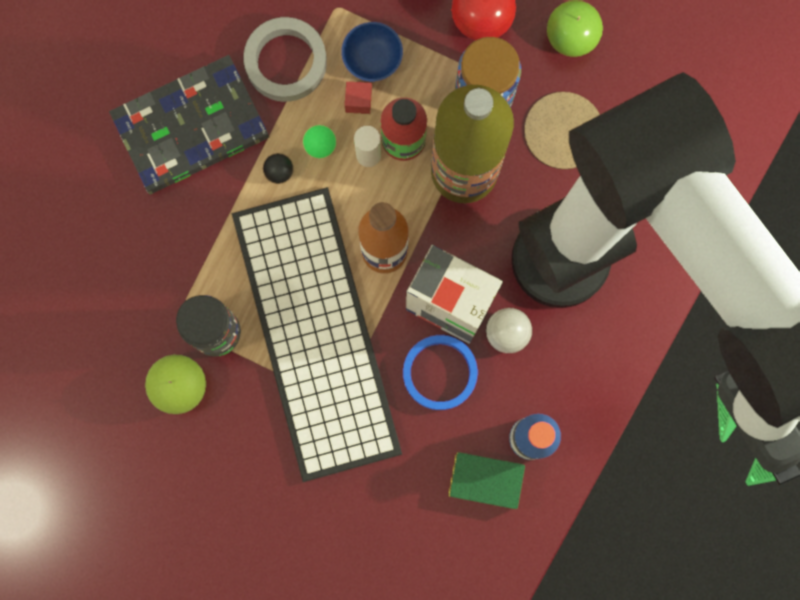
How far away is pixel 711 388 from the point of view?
2.506m

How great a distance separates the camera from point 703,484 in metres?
2.482

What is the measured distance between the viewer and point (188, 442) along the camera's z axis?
1.646 metres

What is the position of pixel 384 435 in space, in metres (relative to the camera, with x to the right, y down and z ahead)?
(-0.020, 0.171, 1.630)

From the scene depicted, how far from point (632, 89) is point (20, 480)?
939 millimetres

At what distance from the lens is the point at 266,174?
166.3 cm

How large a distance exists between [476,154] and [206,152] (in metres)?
0.406

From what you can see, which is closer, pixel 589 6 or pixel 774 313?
pixel 774 313

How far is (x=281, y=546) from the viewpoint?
1629mm

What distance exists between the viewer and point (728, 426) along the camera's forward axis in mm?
1307

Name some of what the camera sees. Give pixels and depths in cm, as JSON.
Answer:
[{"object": "keyboard", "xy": [316, 334], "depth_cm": 165.1}, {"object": "block", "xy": [358, 97], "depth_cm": 167.3}]

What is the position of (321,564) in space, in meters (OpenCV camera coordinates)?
(-0.099, 0.332, 1.626)

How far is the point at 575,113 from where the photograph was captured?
1701 millimetres

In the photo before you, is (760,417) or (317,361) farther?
(317,361)

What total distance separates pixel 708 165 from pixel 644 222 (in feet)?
2.067

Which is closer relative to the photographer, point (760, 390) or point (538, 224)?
point (760, 390)

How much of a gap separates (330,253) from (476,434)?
29.7cm

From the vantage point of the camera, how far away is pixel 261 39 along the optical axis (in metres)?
1.693
